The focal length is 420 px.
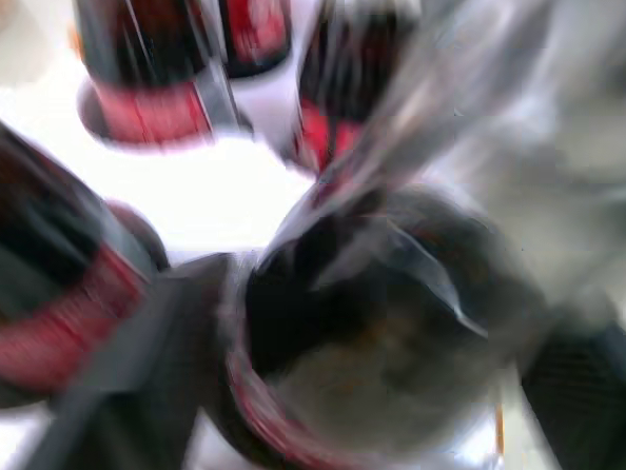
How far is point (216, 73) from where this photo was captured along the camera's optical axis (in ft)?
0.508

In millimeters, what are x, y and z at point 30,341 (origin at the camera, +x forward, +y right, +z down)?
(95, -65, 25)

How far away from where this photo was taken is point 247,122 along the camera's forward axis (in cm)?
17.1

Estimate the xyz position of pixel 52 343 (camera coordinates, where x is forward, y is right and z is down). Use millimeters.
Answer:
(98, -61, 25)

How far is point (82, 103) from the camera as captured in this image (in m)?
0.155

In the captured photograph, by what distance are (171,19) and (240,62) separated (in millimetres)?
82

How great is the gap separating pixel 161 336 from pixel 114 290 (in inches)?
1.79

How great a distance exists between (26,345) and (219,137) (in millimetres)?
94

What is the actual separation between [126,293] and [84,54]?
0.288 feet

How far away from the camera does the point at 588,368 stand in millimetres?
69

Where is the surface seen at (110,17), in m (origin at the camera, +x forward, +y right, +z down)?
(0.128, -0.063, -0.068)

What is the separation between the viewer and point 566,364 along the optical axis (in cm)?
7.2

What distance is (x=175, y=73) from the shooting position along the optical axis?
144mm

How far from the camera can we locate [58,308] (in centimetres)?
9.5

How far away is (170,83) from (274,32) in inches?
3.66

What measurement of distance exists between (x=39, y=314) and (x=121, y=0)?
9.5 centimetres

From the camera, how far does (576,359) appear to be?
0.071 m

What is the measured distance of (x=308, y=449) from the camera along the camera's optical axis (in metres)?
0.075
